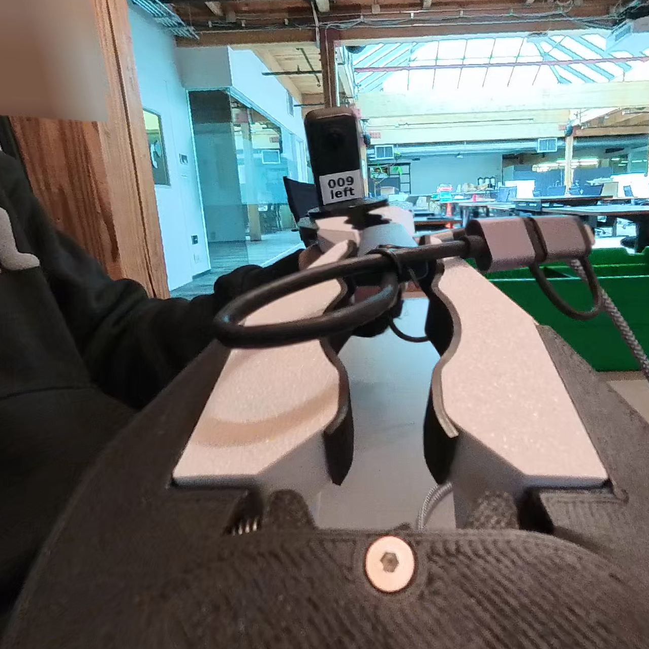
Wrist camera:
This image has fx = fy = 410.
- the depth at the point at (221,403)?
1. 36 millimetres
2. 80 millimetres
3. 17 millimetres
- 2. 80 millimetres
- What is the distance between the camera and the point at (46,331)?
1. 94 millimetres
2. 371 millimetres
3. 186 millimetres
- 2. 371 millimetres
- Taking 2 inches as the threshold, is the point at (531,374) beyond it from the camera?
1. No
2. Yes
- 2. Yes
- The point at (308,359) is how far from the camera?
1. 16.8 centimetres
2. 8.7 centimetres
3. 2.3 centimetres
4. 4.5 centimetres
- 2. 8.7 centimetres
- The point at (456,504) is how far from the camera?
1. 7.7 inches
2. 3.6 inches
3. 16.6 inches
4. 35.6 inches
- 2. 3.6 inches
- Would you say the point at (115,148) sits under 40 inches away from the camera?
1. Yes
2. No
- 1. Yes
